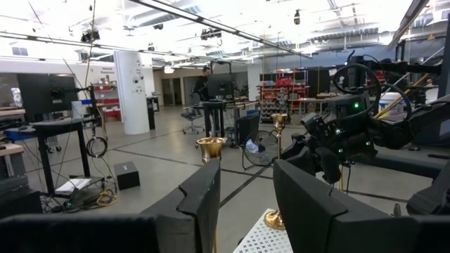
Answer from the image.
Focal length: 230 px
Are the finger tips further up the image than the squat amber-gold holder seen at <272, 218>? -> Yes.
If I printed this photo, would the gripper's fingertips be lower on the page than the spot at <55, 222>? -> No.
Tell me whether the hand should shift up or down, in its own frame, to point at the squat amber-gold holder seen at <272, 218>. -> Down.
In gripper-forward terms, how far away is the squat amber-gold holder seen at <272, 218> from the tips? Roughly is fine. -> 0.30m.
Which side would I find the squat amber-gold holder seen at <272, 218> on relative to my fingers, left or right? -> Right.
